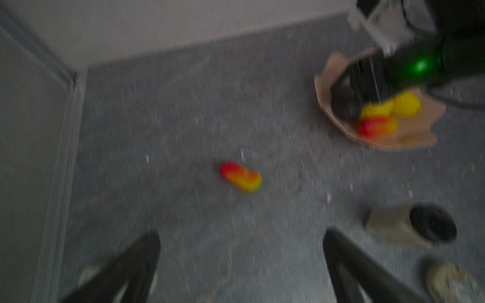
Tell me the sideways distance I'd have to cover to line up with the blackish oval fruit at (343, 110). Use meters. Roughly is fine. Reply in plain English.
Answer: Measured sideways from the fingers, the position of the blackish oval fruit at (343, 110) is 0.22 m right.
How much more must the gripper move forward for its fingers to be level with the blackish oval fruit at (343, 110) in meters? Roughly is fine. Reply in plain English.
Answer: The blackish oval fruit at (343, 110) lies ahead of the gripper tips, along the gripper axis, by 0.29 m.
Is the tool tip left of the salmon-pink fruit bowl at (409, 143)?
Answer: yes
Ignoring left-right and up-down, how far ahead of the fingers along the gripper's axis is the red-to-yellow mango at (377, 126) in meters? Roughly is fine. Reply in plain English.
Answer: Ignoring sideways offset, the red-to-yellow mango at (377, 126) is ahead of the fingertips along the approach axis by 0.25 m.
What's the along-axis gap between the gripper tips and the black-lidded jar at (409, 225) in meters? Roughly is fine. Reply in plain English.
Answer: The forward distance from the fingertips along the approach axis to the black-lidded jar at (409, 225) is 0.09 m.
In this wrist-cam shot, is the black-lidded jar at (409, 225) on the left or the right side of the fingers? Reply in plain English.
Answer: To line up with the black-lidded jar at (409, 225), the gripper must shift right.
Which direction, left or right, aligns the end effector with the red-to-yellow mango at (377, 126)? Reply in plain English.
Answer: To bring the tool in line with the red-to-yellow mango at (377, 126), nudge it right.
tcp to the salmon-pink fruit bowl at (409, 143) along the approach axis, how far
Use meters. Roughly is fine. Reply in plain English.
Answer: Moving straight along its axis, the tool tip reaches the level of the salmon-pink fruit bowl at (409, 143) after 0.23 m.
